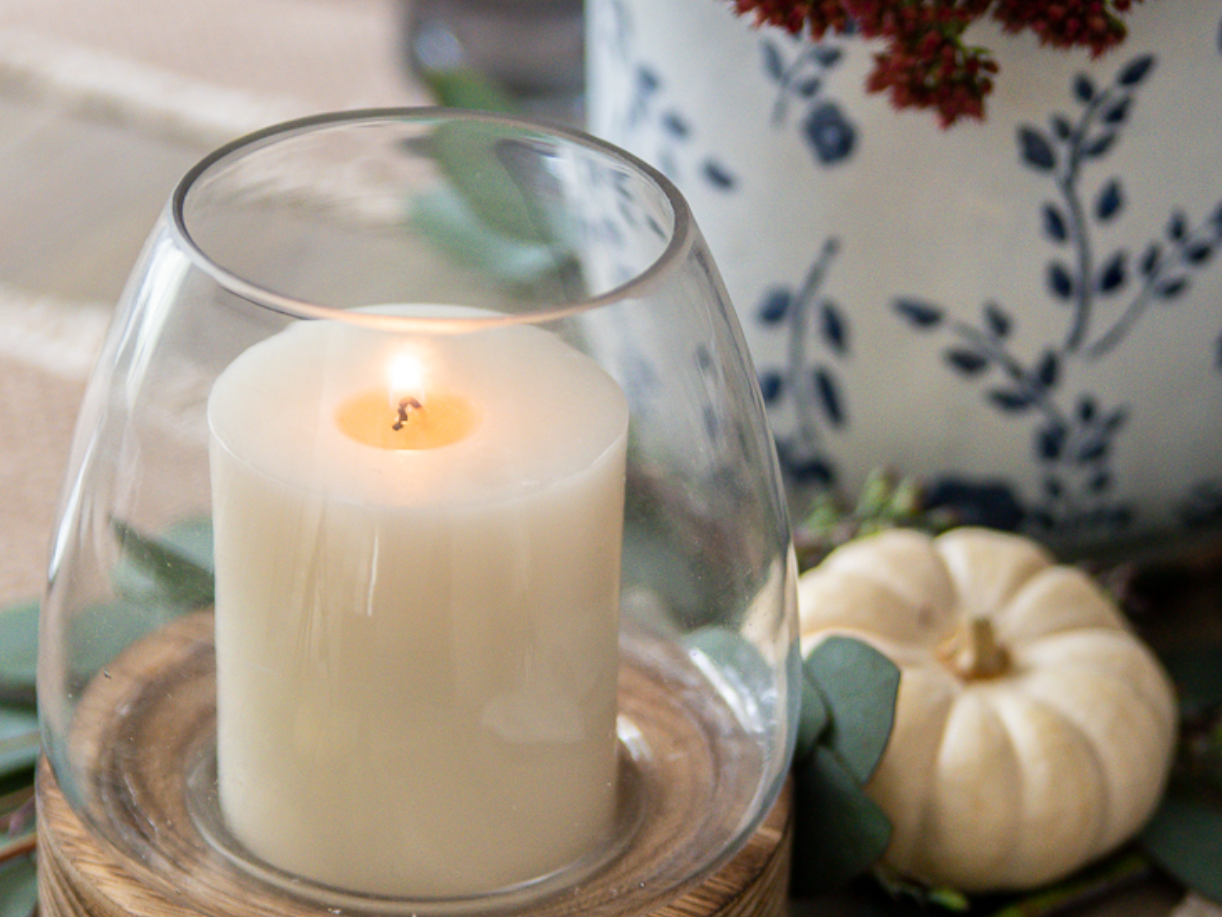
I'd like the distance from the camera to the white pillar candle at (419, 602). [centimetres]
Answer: 58.8 centimetres.
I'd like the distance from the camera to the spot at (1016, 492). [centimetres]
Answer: 76.2 centimetres.
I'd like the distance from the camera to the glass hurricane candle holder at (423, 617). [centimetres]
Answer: 58.9 centimetres.
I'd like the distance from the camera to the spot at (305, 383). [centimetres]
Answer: 59.5 centimetres.
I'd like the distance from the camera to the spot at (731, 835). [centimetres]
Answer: 62.8 centimetres.
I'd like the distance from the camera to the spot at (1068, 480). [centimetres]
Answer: 75.9 centimetres.
